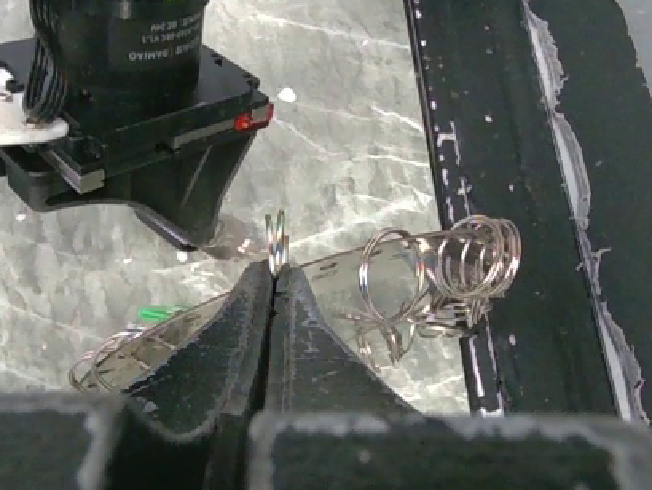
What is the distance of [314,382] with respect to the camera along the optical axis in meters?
0.09

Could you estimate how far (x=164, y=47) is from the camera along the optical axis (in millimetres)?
226

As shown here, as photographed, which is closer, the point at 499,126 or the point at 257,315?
the point at 257,315

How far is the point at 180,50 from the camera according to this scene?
0.23 metres

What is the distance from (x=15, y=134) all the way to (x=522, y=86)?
0.27 meters

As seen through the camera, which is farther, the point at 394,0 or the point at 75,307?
the point at 394,0

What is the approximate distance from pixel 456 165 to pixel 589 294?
0.09 metres

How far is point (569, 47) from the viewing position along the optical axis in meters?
0.37

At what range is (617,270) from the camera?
0.33 meters

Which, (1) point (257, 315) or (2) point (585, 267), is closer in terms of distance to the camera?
(1) point (257, 315)

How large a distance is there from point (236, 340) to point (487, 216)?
26.9cm

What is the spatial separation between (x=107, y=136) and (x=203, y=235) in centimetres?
11.6

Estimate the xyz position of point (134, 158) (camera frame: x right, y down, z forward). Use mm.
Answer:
(-67, -30, 236)

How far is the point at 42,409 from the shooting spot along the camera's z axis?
1.35 inches

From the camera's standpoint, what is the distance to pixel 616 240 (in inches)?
13.28

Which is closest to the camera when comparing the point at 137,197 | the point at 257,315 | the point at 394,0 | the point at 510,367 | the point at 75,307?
the point at 257,315

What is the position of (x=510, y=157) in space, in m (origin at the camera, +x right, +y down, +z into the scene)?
(0.096, -0.046, 0.359)

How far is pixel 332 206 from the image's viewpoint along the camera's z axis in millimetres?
359

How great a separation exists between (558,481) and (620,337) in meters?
0.32

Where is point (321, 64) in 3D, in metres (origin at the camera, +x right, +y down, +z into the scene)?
(-0.003, -0.103, 0.387)

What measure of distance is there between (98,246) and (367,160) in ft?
0.49

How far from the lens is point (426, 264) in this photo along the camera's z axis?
0.35 meters

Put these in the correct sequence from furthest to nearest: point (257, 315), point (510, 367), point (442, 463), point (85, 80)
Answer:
point (510, 367), point (85, 80), point (257, 315), point (442, 463)
